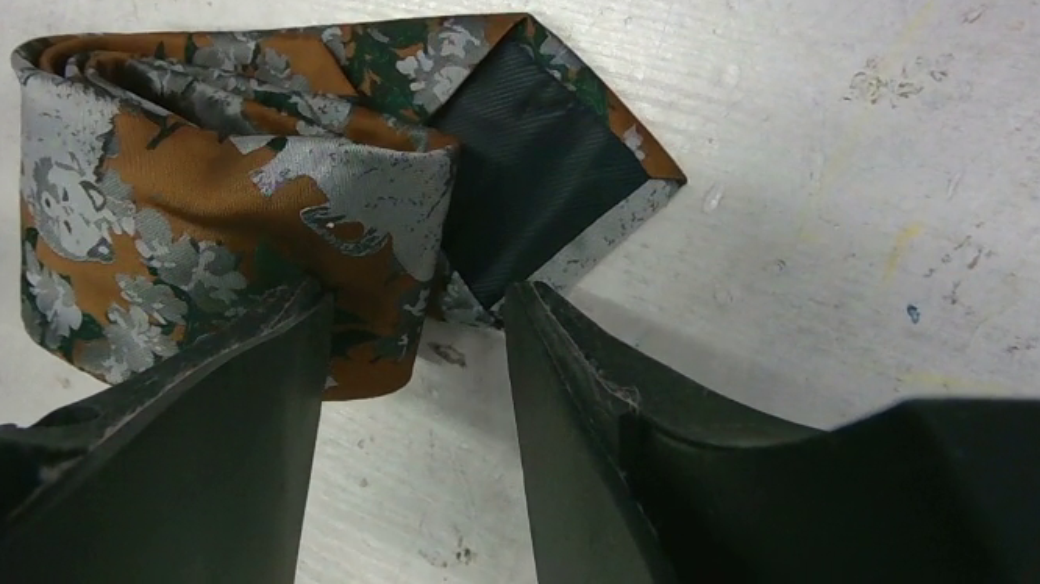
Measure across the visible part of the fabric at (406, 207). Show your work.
Actual span ~ 15.0 cm
Opposite edges: (23, 226), (671, 194)
Apparent span = sqrt((671 - 23)**2 + (226 - 194)**2) = 649 px
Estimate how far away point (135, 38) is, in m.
0.184
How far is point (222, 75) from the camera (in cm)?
17.2
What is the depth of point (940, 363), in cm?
14.6
